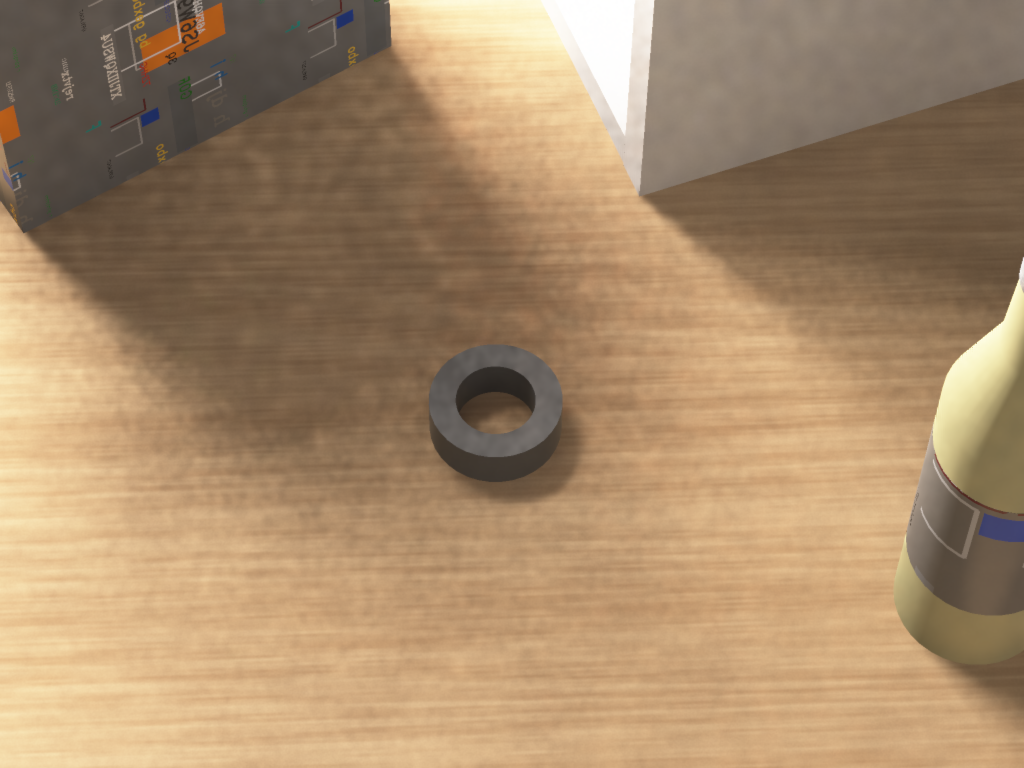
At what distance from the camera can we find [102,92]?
1.147 meters

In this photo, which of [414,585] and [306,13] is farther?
[306,13]

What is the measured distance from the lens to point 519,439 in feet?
3.642

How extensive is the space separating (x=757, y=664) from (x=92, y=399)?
290 mm

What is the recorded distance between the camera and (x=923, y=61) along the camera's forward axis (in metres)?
1.196

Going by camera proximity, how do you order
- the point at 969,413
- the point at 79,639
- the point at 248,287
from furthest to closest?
the point at 248,287 → the point at 79,639 → the point at 969,413

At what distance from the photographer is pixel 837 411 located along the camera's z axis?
1.141m

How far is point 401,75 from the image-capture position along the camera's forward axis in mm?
1234

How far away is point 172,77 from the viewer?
1.167 meters

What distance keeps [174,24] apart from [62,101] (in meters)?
0.055

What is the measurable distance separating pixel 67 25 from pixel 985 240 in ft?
1.287

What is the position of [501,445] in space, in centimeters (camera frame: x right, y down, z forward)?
(-0.4, 2.4, 110.8)

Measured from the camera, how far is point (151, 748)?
3.468 feet

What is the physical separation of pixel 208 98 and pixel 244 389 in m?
0.133

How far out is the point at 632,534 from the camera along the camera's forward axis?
110.9 cm

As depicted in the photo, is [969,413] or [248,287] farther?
[248,287]

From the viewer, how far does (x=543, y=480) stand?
3.681ft

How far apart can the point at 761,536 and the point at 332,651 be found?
0.175m

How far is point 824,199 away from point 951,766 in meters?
0.266

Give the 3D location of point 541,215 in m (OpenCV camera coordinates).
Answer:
(0.013, -0.072, 1.193)

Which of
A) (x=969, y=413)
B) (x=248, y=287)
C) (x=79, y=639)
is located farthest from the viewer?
(x=248, y=287)

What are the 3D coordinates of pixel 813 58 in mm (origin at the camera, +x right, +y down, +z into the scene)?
(125, -135, 1164)
